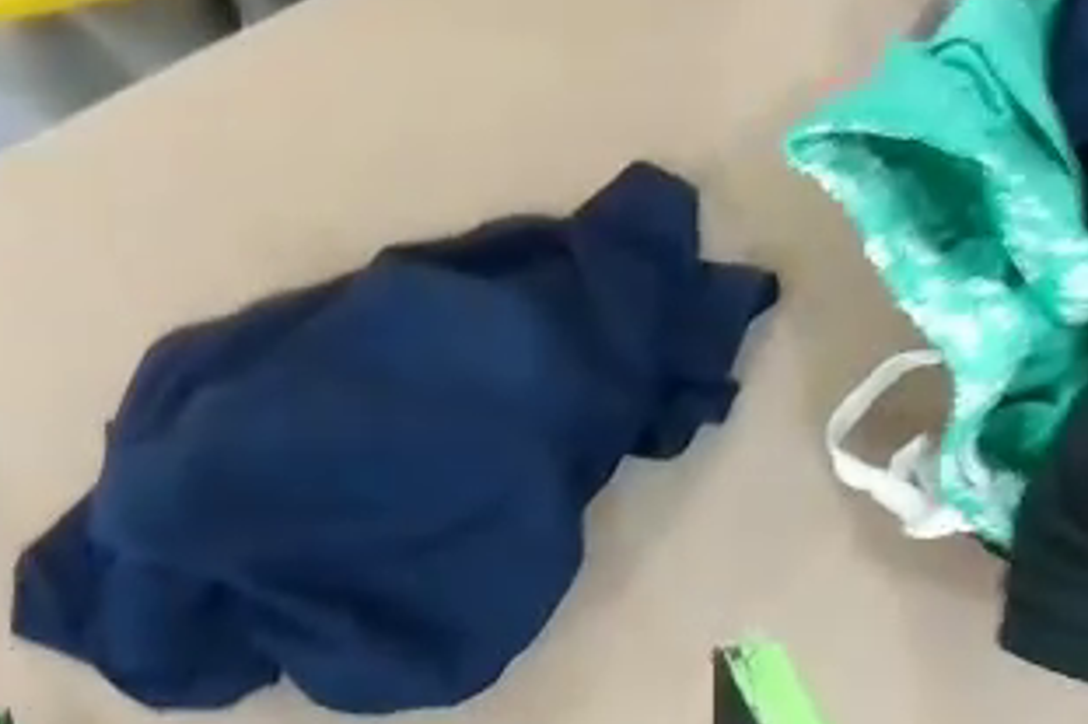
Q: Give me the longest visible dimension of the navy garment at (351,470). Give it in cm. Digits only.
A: 29.8
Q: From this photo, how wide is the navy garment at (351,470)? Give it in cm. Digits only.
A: 17.1
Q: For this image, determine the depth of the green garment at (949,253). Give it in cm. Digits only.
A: 39.5
